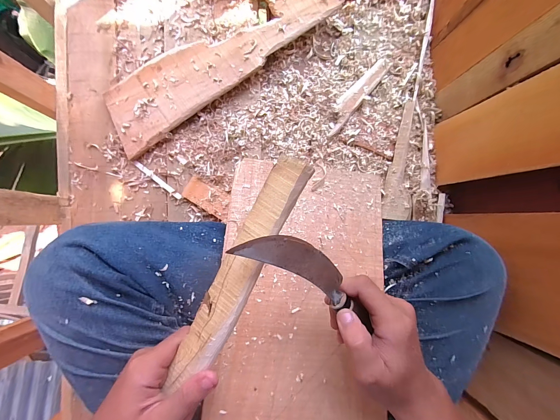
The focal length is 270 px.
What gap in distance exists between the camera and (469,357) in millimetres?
329

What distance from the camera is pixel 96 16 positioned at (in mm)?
492

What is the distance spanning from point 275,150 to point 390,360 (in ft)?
1.291

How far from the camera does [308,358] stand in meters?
0.298

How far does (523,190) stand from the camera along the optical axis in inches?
16.65

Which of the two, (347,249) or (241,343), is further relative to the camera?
(347,249)

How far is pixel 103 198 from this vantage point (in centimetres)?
49.4

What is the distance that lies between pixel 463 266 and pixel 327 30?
48.0 cm

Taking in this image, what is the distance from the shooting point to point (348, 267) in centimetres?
33.2

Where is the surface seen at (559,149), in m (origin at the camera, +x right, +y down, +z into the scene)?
(0.310, -0.068, 0.299)

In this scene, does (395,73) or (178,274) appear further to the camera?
(395,73)

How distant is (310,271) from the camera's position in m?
0.197

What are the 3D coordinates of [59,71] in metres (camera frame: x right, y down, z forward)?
(-0.400, -0.252, 0.489)

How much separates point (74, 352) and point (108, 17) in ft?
1.833

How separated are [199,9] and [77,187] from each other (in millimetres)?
400

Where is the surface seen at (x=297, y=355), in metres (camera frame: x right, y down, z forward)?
(0.019, 0.161, 0.297)

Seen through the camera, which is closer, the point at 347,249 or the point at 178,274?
the point at 178,274

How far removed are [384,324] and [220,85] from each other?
453 millimetres

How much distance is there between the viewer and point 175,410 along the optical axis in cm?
20.5

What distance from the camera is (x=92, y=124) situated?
492mm

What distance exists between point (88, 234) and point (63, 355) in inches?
4.71

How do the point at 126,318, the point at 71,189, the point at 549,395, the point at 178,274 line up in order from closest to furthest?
the point at 126,318, the point at 178,274, the point at 549,395, the point at 71,189

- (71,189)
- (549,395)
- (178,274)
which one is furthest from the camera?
(71,189)
